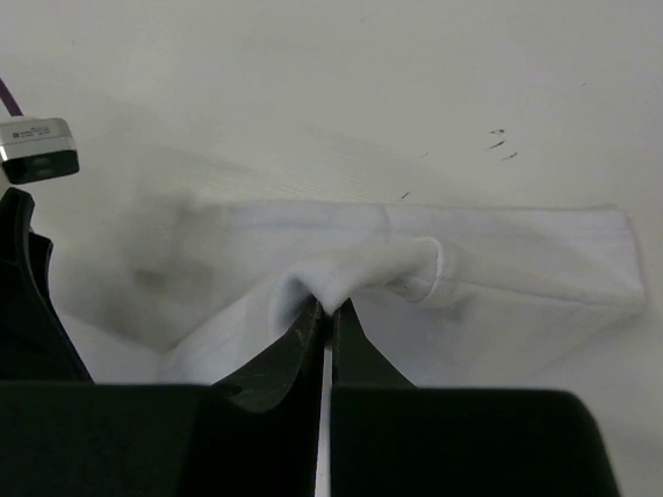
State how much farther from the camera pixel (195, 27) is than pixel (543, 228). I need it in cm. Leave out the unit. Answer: 11.3
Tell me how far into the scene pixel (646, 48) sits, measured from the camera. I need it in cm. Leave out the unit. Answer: 33.2
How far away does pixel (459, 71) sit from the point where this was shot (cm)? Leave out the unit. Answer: 36.6
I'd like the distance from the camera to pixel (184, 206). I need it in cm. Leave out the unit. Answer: 40.4
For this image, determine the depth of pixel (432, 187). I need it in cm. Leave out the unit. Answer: 35.3
